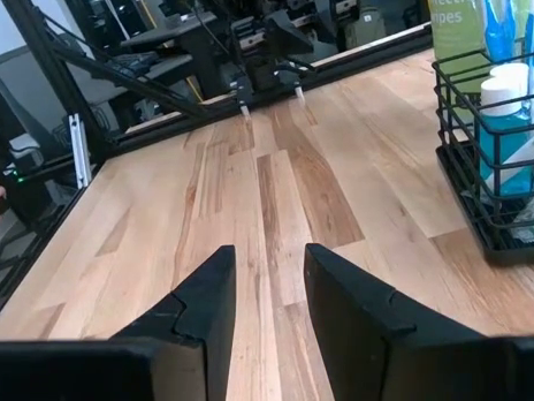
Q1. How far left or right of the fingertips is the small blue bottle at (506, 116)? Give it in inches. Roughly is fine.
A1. right: 7

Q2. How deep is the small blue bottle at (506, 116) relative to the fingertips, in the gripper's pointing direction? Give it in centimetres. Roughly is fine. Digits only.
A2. 15

